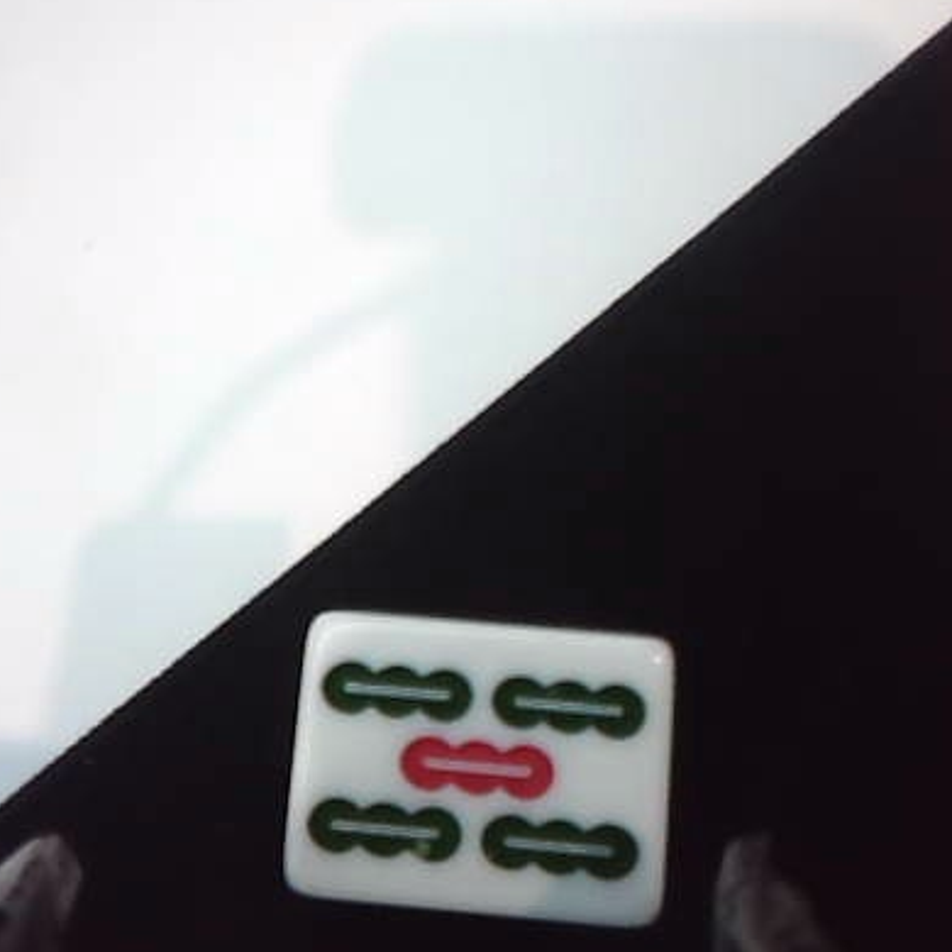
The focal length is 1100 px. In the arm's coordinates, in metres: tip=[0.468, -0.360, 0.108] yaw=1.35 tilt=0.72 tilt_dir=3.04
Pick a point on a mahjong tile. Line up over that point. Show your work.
Mahjong tile: pixel (482, 770)
Where the gripper would land: (436, 843)
Gap right in the picture ~ 0.005 m
Gap up in the picture ~ 0.008 m
Picture right, in the arm's axes = (cos(yaw), sin(yaw)) = (cos(1.35), sin(1.35)) = (0.219, 0.976)
Picture up, in the arm's axes = (-sin(yaw), cos(yaw)) = (-0.976, 0.219)
Move = gap right * picture right + gap up * picture up = 0.005 * (0.219, 0.976) + 0.008 * (-0.976, 0.219) = (-0.007, 0.007) m
New position = tip + move = (0.468, -0.360) + (-0.007, 0.007) = (0.461, -0.353) m
Length of the move = sqrt((-0.007)**2 + 0.007**2) = 0.010 m
Lined up to begin with (within 0.02 m)? 0.010 < 0.02, so yes
